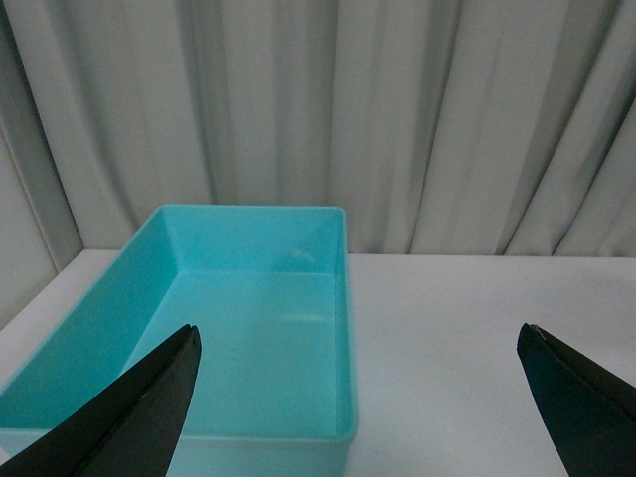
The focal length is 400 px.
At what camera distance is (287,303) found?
19.84 inches

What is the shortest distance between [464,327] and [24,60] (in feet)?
1.972

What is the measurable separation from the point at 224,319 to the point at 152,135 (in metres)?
0.245

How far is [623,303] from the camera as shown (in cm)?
52.8

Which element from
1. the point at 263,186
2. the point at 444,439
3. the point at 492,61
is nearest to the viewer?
the point at 444,439

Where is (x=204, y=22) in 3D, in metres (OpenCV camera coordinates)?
(-0.126, -0.247, 0.437)

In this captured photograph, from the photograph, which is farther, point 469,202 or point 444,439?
point 469,202

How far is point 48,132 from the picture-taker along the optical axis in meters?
0.496

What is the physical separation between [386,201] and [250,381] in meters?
0.303

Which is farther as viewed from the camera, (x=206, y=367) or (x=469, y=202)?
(x=469, y=202)

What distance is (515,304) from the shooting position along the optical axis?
52.2 centimetres

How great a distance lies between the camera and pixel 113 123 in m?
0.498

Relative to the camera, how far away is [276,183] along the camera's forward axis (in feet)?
1.764

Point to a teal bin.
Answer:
(109, 318)

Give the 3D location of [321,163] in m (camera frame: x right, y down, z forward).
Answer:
(0.005, -0.108, 0.531)

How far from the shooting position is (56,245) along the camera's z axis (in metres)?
0.547

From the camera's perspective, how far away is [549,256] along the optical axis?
0.625 metres

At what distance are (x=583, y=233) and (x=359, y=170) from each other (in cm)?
35.8
